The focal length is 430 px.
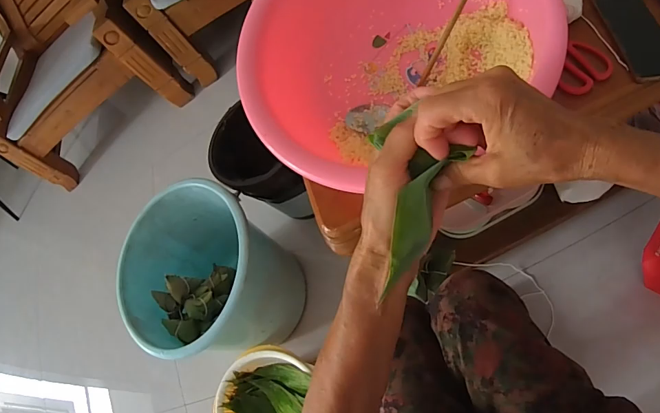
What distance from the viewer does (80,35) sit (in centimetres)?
123.4

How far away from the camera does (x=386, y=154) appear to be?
279 millimetres

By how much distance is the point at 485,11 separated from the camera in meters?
0.461

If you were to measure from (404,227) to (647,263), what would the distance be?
0.635 meters

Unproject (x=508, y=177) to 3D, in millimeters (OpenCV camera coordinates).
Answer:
(108, -18, 241)

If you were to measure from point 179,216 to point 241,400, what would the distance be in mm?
435

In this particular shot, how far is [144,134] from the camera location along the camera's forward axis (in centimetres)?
151.0

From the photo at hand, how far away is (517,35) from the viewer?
41.2cm

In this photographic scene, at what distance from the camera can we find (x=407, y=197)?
270mm

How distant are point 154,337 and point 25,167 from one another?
3.627 feet

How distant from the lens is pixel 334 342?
1.035 feet

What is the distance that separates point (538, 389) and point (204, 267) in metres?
0.799

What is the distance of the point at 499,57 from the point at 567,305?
0.544 meters

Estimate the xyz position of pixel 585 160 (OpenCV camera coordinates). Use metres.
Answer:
(0.151, -0.028, 0.218)

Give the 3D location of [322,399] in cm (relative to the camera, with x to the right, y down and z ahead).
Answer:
(-0.9, 15.2, 31.2)

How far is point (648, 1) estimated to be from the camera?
16.37 inches

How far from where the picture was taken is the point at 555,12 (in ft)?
1.104

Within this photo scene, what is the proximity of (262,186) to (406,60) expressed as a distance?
1.383 ft
